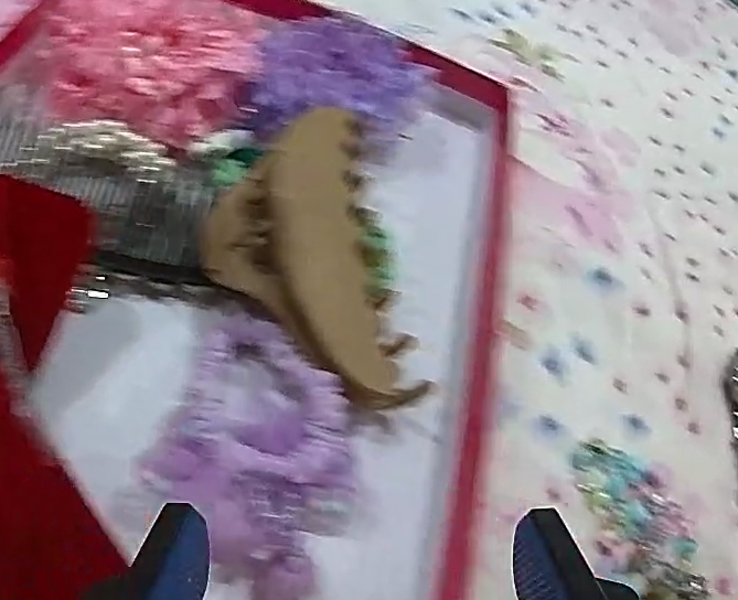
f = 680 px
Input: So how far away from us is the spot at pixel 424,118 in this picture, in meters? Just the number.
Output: 0.324
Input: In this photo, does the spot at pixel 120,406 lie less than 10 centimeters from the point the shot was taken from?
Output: nope
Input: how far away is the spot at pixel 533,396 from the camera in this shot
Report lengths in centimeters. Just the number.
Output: 26.1
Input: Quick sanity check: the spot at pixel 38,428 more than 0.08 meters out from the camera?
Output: yep
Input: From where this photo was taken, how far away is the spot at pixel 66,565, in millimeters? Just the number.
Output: 158
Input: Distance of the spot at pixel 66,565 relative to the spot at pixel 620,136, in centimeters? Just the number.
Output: 39.6
